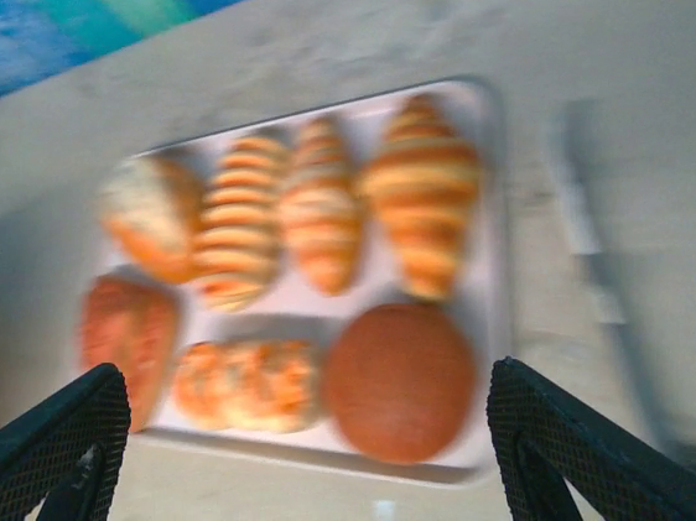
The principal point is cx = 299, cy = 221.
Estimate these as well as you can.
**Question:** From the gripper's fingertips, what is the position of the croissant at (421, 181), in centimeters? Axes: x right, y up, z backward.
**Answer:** (7.4, 5.7, -20.4)

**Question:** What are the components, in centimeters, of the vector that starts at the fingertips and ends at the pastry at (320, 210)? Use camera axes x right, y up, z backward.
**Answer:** (1.2, 4.0, -23.9)

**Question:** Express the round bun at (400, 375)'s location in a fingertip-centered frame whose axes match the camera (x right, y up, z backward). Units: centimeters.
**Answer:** (5.3, -5.1, -16.6)

